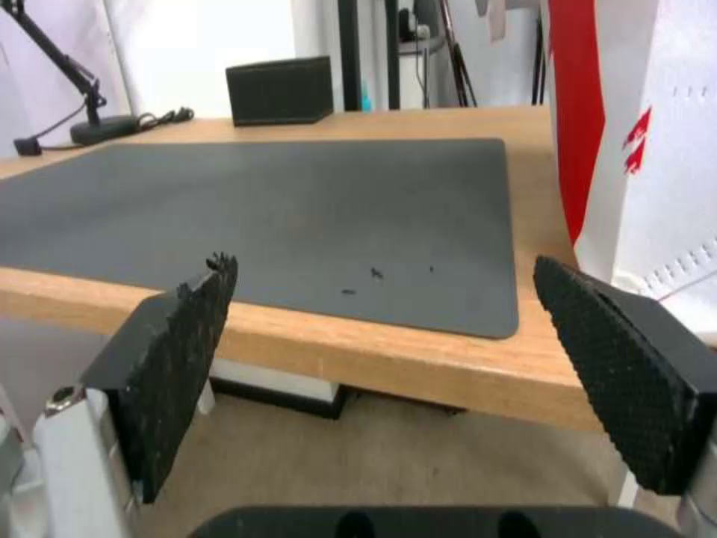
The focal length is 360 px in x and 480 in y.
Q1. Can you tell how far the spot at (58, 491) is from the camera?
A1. 60 mm

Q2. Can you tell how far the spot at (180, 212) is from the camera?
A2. 443 mm

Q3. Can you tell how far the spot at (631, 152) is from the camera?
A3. 193 mm

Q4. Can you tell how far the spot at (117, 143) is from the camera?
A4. 801 mm

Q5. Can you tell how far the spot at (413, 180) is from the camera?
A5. 453 mm

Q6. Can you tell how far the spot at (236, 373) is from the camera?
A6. 1337 mm

